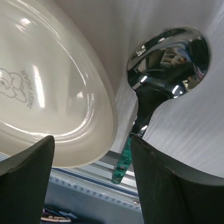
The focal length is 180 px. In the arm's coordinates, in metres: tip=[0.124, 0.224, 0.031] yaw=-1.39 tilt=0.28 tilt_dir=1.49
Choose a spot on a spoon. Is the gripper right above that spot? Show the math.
Spoon: at (166, 56)
Where the gripper would land: (97, 122)
Offset right in the picture ~ 0.038 m
Offset up in the picture ~ 0.076 m
Picture right, in the arm's axes = (cos(yaw), sin(yaw)) = (cos(-1.39), sin(-1.39)) = (0.180, -0.984)
Picture up, in the arm's axes = (-sin(yaw), cos(yaw)) = (0.984, 0.180)
Move = offset right * picture right + offset up * picture up = 0.038 * (0.180, -0.984) + 0.076 * (0.984, 0.180) = (0.082, -0.024) m
Target = tip + move = (0.124, 0.224) + (0.082, -0.024) = (0.206, 0.200) m
Distance to move = sqrt(0.082**2 + (-0.024)**2) = 0.085 m
Lined up (within 0.02 m)? 0.085 >= 0.02, so no
